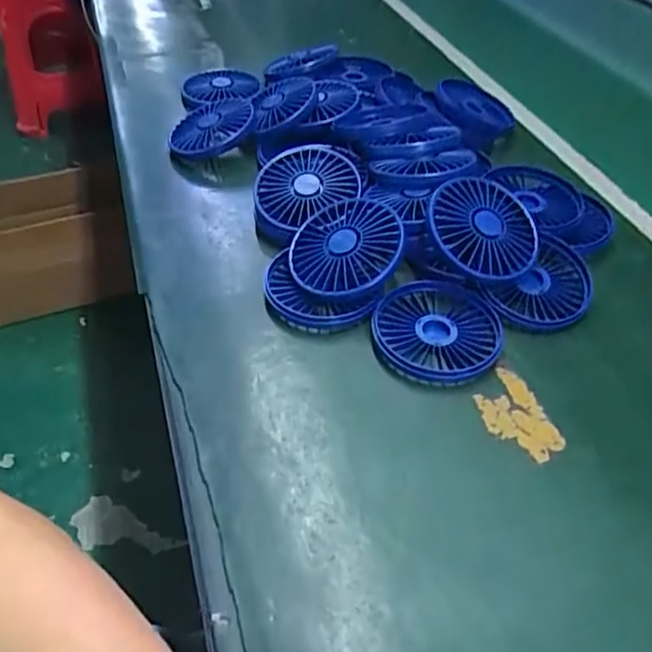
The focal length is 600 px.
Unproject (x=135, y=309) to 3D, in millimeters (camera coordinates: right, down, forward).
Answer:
(-425, -37, 1342)

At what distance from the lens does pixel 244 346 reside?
416mm

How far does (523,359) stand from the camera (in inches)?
16.18

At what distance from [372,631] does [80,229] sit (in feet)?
3.74

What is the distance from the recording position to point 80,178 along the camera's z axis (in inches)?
50.08

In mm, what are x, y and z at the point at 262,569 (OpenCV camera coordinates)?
(-33, 125, 310)

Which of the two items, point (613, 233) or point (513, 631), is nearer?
point (513, 631)

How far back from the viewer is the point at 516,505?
33.9 cm

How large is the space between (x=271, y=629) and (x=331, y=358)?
0.17 metres

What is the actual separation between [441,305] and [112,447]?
0.90 m

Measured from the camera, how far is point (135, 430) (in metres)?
1.15

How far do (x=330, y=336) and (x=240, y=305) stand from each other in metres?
0.07

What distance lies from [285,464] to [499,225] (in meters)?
0.24

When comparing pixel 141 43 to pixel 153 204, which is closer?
pixel 153 204

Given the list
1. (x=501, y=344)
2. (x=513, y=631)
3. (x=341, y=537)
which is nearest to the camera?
(x=513, y=631)

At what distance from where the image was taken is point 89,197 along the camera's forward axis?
127.1 centimetres

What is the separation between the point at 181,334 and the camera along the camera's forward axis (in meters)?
0.42

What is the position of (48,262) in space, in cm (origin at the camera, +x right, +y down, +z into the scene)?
(-58.3, -13.4, 126.7)

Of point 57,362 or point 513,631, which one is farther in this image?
point 57,362

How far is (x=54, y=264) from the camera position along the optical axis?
50.00 inches

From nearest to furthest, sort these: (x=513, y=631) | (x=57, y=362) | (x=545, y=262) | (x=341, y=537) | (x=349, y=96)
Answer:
(x=513, y=631) → (x=341, y=537) → (x=545, y=262) → (x=349, y=96) → (x=57, y=362)

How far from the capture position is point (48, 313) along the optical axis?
134.1 cm

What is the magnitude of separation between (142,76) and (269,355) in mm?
437
